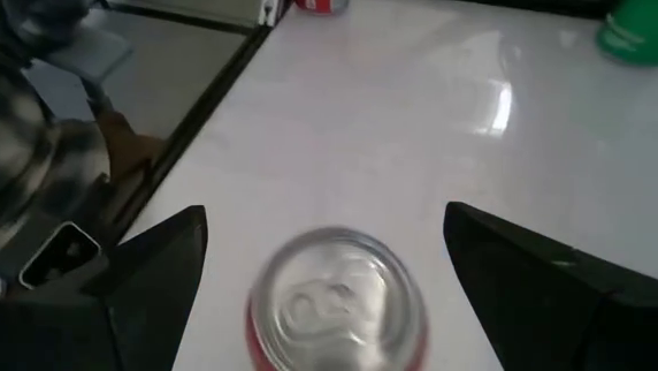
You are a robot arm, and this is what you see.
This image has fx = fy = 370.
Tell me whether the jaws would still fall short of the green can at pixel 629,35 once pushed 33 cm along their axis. no
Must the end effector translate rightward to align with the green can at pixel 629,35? yes
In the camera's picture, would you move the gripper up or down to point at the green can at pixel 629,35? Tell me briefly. The gripper should go up.
